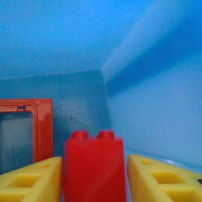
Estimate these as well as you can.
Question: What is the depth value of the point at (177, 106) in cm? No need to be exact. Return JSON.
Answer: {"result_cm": 8}

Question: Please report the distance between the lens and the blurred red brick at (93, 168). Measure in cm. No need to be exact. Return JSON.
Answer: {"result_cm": 8}

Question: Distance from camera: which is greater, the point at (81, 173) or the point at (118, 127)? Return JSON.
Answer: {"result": "point at (118, 127)"}

